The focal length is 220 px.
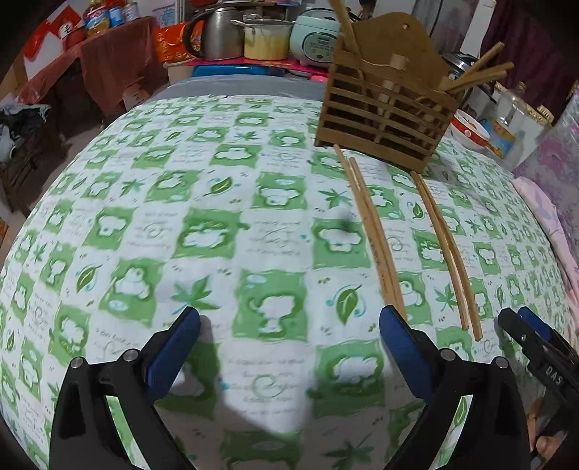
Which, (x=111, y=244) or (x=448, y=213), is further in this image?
(x=448, y=213)

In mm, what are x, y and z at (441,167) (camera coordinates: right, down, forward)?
(229, -119, 268)

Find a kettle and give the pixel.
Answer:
[216,32]

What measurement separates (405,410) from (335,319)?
0.257 ft

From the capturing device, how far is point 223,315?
4.64 inches

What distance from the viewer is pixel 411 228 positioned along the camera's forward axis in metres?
0.181

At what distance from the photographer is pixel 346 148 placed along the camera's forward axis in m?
0.236

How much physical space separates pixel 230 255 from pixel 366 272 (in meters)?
0.093

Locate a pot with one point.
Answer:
(267, 39)

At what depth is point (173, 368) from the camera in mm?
74

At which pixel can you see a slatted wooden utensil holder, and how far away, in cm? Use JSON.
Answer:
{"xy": [383, 108], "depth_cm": 18.5}

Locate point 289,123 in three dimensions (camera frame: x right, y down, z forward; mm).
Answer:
(-2, -159, 257)

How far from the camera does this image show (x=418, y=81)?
0.486 ft

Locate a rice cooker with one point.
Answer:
(318, 39)

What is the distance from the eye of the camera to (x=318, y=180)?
194mm

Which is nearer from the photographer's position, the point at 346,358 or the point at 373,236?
the point at 346,358

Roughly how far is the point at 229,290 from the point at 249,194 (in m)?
0.080

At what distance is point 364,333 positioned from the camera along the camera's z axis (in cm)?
12.4

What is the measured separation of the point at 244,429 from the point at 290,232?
5.06 inches

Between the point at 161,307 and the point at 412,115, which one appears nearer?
the point at 161,307

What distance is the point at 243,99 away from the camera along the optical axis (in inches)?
11.86
